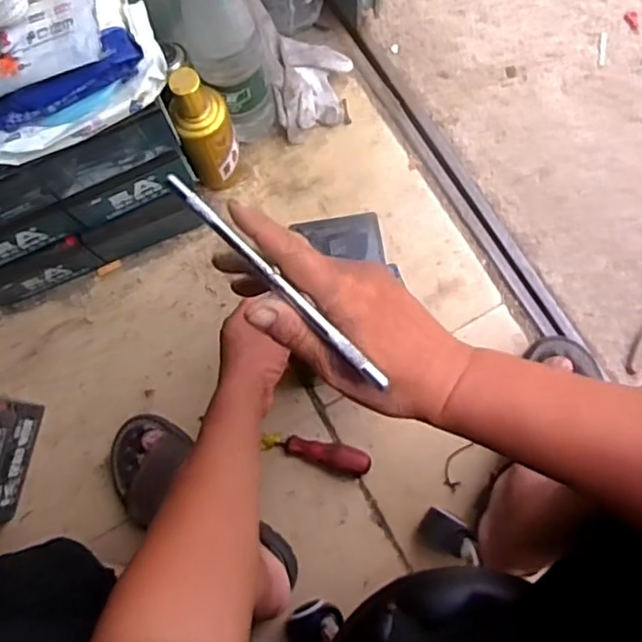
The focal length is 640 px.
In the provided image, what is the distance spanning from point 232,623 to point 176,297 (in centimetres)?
52.1

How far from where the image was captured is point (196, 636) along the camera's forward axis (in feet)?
1.268

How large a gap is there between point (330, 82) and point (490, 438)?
26.60 inches

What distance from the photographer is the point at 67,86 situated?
0.567 meters

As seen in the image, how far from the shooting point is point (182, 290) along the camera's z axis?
2.835 ft

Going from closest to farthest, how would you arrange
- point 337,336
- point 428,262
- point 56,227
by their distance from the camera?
1. point 337,336
2. point 56,227
3. point 428,262

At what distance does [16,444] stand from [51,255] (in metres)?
0.237

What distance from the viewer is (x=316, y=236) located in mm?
680

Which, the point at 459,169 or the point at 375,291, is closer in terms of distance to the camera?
the point at 375,291

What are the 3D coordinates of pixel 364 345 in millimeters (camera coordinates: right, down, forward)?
(24, 12, 368)

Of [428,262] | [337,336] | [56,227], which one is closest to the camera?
[337,336]

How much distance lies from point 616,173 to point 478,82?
9.07 inches

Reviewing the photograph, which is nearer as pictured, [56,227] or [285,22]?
[56,227]

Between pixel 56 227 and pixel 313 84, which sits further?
pixel 313 84

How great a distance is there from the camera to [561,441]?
1.148 feet

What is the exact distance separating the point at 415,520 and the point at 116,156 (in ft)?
1.819

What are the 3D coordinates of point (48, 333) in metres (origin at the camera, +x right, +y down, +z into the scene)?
(-0.373, 0.015, 0.856)

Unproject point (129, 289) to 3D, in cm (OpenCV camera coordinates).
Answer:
(-26.7, -4.6, 87.1)

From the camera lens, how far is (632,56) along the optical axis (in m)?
0.976

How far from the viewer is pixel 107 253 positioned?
84.9 centimetres

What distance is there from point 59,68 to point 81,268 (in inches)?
13.91

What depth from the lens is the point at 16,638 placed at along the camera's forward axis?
40.4 centimetres

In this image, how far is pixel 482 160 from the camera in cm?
89.9
